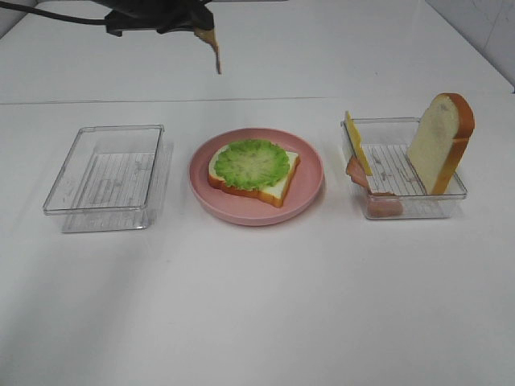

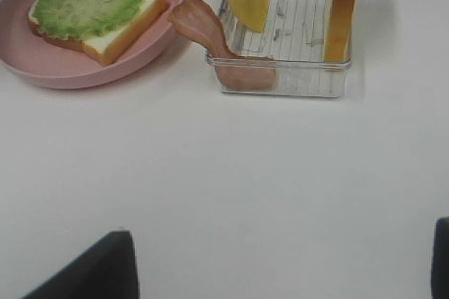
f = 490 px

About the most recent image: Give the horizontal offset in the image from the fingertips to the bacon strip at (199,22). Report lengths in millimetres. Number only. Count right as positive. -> -63
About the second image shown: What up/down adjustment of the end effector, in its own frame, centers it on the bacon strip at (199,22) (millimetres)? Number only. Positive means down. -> -5
